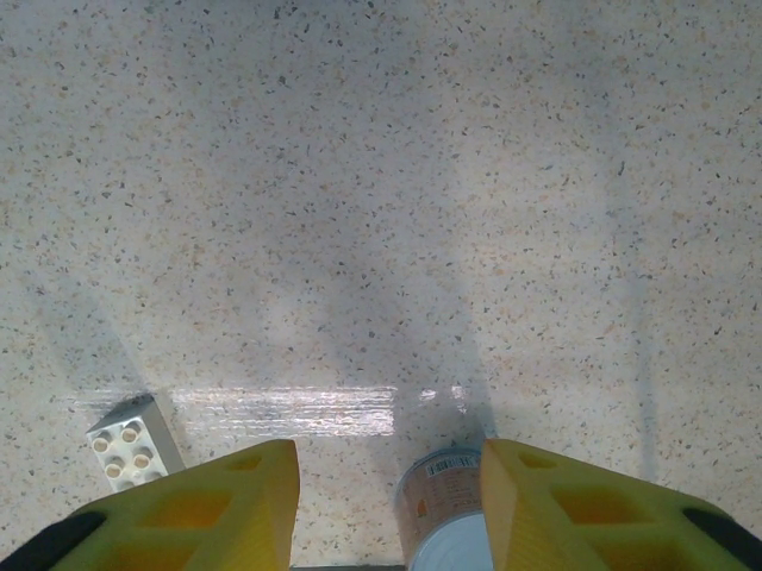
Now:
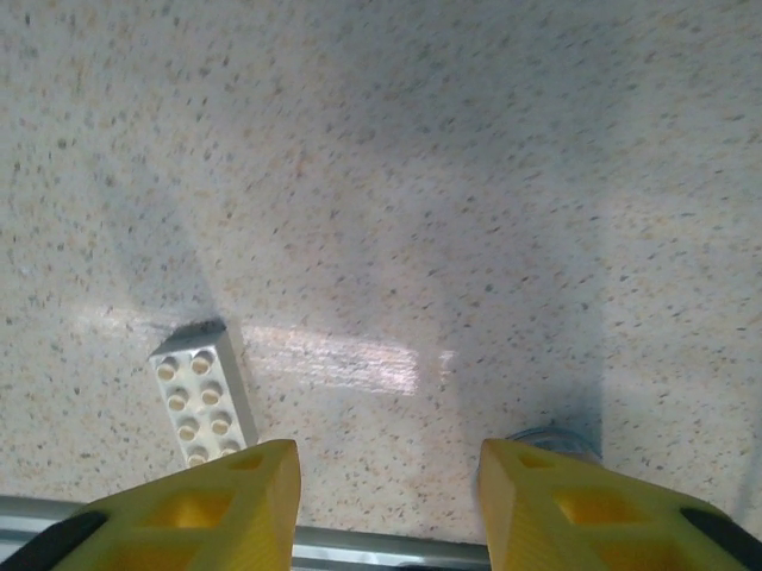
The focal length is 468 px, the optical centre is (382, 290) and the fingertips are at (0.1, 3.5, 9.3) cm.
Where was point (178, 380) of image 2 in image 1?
[112, 450]
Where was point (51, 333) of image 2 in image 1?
[4, 425]
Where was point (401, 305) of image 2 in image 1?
[300, 359]
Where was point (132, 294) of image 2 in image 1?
[70, 381]
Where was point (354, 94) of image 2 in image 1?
[229, 194]
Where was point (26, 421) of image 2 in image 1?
out of view
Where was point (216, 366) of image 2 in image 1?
[144, 434]
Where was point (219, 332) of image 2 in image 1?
[148, 403]
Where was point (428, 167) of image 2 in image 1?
[300, 242]
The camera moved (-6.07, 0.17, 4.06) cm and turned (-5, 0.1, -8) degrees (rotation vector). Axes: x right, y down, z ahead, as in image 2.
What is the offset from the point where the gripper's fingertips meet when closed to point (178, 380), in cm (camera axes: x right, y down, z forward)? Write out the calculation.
In image 1: (112, 450)
Lens distortion: small
With the camera's turn undone = (112, 450) rotated by (5, -0.1, 8) degrees = (100, 368)
Disparity in x = 100 - 178 = -78 px
Pixels from centre = 100 - 382 = -282 px
Depth = (focal length * move right - pixels from centre * move ahead) / disparity = (468 * (-6.07) - (-282) * 4.06) / (-78) = (-2840.76 - (-1144.92)) / (-78) = -1695.84 / (-78) = 21.7 cm
Right of the camera = (x - centre x) * depth / focal length = (178 - 382) * 21.7 / 468 = -9.5 cm
Down from the camera = (y - centre y) * depth / focal length = (380 - 290) * 21.7 / 468 = 4.2 cm
Offset = (right, down, depth) - fingertips = (-9.5, 4.2, 21.7) - (0.1, 3.5, 9.3) = (-9.6, 0.7, 12.4) cm
Would closing now pinch that exact spot? no
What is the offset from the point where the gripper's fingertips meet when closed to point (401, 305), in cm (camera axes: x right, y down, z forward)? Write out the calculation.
In image 1: (300, 359)
Lens distortion: small
With the camera's turn undone = (300, 359) rotated by (5, -0.1, 8) degrees = (294, 306)
Disparity in x = 294 - 401 = -107 px
Pixels from centre = 294 - 382 = -88 px
Depth = (focal length * move right - pixels from centre * move ahead) / disparity = (468 * (-6.07) - (-88) * 4.06) / (-107) = (-2840.76 - (-357.28)) / (-107) = -2483.48 / (-107) = 23.2 cm
Right of the camera = (x - centre x) * depth / focal length = (401 - 382) * 23.2 / 468 = 0.9 cm
Down from the camera = (y - centre y) * depth / focal length = (305 - 290) * 23.2 / 468 = 0.7 cm
Offset = (right, down, depth) - fingertips = (0.9, 0.7, 23.2) - (0.1, 3.5, 9.3) = (0.8, -2.8, 13.9) cm
Would closing now pinch that exact spot? no
